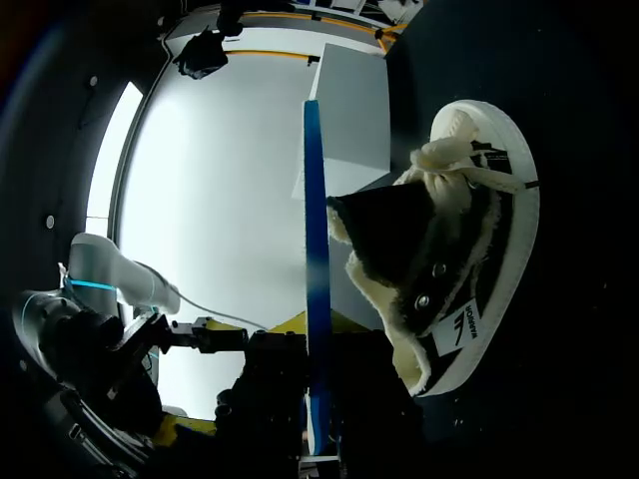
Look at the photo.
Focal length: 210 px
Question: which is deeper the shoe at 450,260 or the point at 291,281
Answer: The point at 291,281, it's more distant.

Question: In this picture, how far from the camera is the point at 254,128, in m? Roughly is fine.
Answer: Maybe 1.44 meters.

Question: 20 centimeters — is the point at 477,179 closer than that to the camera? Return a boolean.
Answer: True

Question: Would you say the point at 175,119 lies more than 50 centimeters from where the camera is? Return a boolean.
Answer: True

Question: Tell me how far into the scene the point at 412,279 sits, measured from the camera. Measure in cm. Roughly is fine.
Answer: Roughly 9 centimeters.

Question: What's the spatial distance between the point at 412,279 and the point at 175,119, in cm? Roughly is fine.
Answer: Best guess: 212 centimeters.

